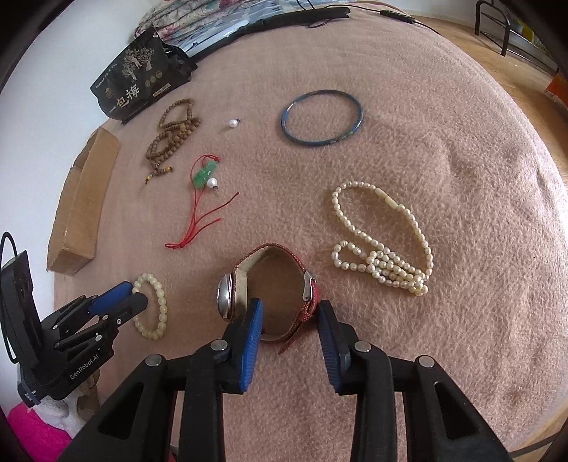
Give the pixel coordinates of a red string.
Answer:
(204, 175)

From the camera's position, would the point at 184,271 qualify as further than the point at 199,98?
No

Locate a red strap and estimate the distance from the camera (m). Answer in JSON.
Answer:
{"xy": [241, 269], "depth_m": 0.135}

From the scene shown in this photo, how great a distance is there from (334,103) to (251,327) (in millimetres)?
183

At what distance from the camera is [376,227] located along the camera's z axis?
0.407 ft

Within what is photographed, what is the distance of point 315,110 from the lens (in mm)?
162

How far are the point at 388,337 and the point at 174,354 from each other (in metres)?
0.162

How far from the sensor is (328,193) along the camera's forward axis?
0.140 meters

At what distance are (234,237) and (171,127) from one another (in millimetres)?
205

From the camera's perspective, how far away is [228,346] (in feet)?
0.248

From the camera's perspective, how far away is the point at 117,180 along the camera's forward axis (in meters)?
0.264

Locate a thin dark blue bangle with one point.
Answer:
[321,117]

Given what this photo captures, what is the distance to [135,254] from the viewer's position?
0.194 m

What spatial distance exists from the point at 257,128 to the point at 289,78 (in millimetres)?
82

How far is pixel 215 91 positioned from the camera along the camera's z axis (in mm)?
230

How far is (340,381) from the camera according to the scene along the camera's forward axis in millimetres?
62

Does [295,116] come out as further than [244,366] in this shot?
Yes

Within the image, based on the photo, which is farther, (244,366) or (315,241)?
(315,241)

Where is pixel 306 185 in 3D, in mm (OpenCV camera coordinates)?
(14, -42, 147)

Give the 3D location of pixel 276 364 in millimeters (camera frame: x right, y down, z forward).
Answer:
(-6, 74, 123)

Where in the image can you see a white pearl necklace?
(383, 231)
